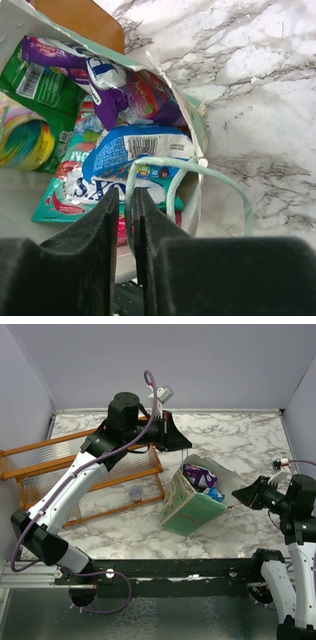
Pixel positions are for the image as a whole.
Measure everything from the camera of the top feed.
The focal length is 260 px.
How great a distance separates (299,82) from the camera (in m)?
0.302

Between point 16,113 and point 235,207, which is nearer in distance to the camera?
point 16,113

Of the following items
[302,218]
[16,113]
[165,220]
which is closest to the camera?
[165,220]

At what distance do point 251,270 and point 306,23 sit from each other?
1.172ft

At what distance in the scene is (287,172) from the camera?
0.970ft

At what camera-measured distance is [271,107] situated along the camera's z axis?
0.315 metres

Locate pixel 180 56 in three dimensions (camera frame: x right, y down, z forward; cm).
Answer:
(3.3, -15.5, 39.8)

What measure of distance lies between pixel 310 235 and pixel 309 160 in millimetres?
78

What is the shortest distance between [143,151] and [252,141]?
0.567 ft

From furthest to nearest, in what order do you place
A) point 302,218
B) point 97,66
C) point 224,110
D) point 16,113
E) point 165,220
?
1. point 224,110
2. point 302,218
3. point 16,113
4. point 97,66
5. point 165,220

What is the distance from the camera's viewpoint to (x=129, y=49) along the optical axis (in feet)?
1.516

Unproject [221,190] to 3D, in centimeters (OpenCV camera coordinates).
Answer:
(7.9, 4.1, 33.2)

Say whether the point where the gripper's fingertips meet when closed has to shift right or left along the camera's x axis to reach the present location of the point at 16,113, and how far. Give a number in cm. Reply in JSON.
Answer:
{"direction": "left", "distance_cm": 11.2}

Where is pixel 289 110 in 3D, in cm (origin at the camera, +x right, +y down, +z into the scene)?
(14.9, -5.4, 30.3)

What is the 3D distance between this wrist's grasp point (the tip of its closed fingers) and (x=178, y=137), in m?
0.087

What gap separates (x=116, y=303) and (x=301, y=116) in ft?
1.157

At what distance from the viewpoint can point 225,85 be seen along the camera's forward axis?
1.152ft

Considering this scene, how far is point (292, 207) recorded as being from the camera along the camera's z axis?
288 mm

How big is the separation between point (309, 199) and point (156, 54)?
0.304 m

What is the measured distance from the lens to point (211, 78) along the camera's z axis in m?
0.364

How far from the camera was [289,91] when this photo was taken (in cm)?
30.7

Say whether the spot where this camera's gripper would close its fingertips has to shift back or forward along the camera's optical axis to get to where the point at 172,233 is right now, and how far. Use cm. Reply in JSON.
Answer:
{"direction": "back", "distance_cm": 6.6}

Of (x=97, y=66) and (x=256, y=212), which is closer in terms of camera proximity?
(x=97, y=66)

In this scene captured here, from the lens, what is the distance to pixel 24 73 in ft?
0.751

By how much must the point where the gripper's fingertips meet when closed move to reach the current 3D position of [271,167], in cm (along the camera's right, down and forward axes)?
(14.7, -0.9, 15.7)

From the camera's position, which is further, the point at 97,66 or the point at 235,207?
the point at 235,207

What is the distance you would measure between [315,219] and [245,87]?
0.171m
